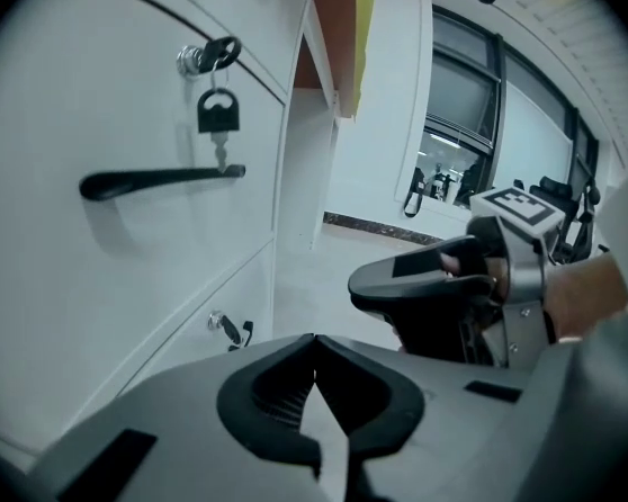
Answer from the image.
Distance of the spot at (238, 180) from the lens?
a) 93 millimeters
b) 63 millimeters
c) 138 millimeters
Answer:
c) 138 millimeters
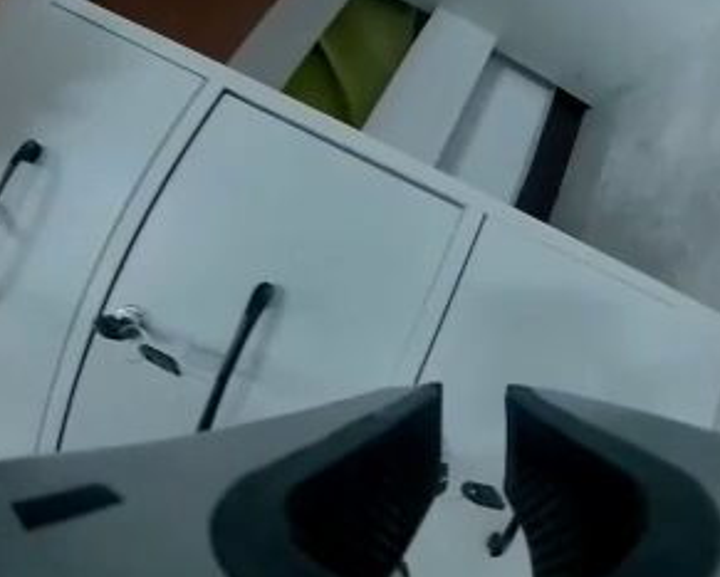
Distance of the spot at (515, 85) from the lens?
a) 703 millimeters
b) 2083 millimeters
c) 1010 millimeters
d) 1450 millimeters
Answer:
a) 703 millimeters
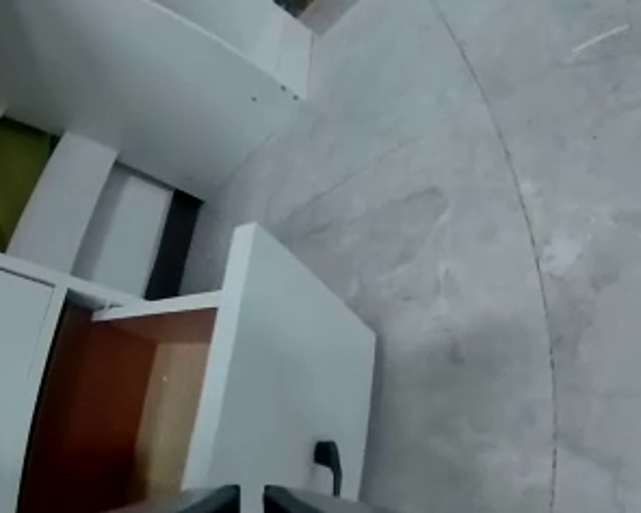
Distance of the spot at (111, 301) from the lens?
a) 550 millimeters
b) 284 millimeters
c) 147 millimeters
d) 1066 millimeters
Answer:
b) 284 millimeters
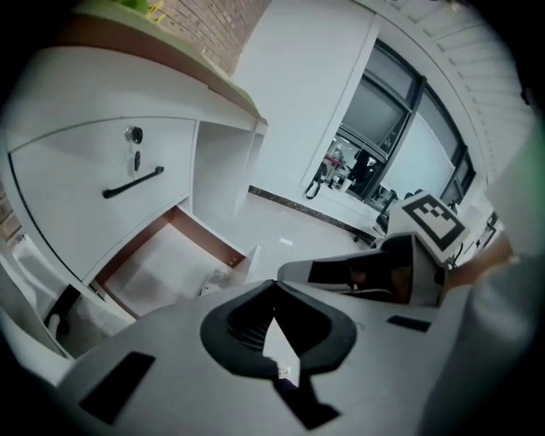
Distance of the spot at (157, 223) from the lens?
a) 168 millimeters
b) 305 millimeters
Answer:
b) 305 millimeters
